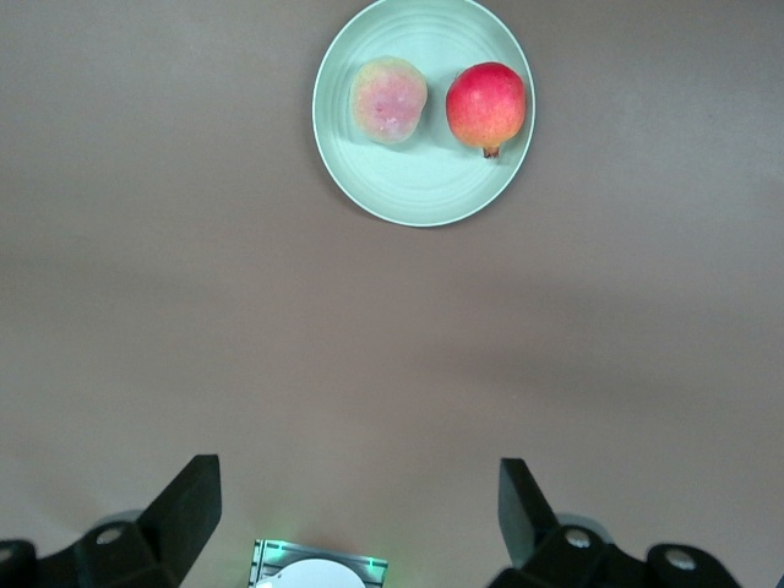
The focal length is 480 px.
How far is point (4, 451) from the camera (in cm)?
63.1
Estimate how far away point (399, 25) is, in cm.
46.7
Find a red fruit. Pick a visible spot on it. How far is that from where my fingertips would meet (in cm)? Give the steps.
Where the fingertips would meet: at (363, 468), depth ≈ 16.4 cm
Red fruit: at (485, 98), depth ≈ 42.5 cm
Forward = object depth - fingertip depth = 42.5 - 16.4 = 26.1 cm
Right of the fingertips ≈ 9.2 cm
Down from the fingertips ≈ -23.8 cm
Distance = sqrt(forward^2 + right^2 + down^2) = sqrt(26.1^2 + 9.2^2 + (-23.8)^2) = 36.5 cm
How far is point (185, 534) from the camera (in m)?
0.125
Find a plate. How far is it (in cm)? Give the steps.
Location: (429, 180)
Opposite edges: (312, 113), (534, 113)
Span in the image = 534 - 312 = 222 px
Physical span ≈ 22.5 cm
Distance = focal length * physical span / span in the image = 480 * 22.5 / 222 = 48.6 cm
